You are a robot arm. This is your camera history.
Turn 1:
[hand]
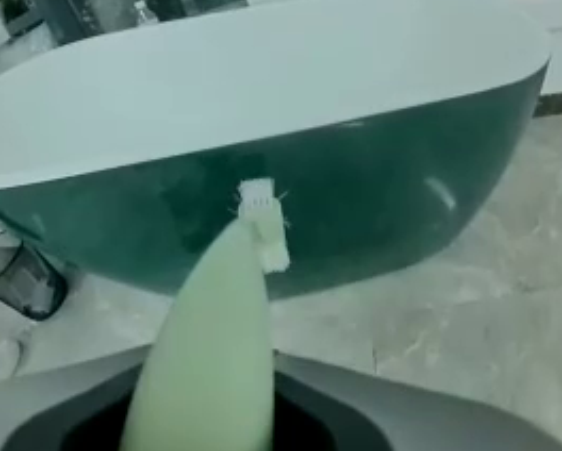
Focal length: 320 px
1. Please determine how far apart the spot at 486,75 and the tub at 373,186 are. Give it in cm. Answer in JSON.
{"result_cm": 21.2}
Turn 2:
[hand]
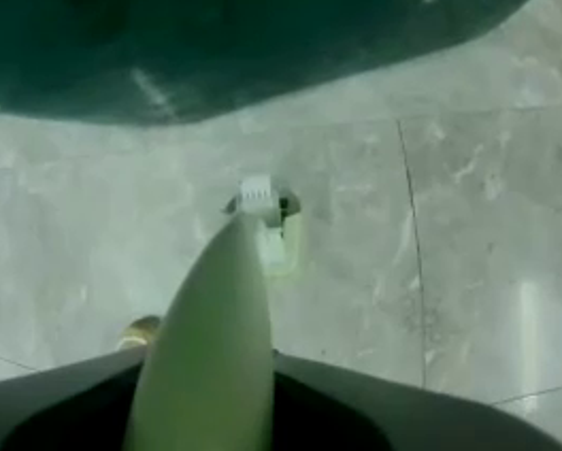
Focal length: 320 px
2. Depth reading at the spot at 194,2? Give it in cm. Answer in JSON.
{"result_cm": 21.4}
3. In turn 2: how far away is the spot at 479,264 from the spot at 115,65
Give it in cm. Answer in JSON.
{"result_cm": 50.3}
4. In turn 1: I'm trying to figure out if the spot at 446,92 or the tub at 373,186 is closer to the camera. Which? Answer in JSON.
{"result": "spot at 446,92"}
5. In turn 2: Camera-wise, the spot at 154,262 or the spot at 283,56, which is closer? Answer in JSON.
{"result": "spot at 283,56"}
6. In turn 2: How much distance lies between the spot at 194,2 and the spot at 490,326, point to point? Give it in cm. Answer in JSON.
{"result_cm": 50.5}
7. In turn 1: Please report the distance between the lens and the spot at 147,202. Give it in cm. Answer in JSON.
{"result_cm": 40.1}
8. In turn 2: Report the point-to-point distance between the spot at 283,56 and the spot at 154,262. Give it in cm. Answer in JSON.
{"result_cm": 34.7}
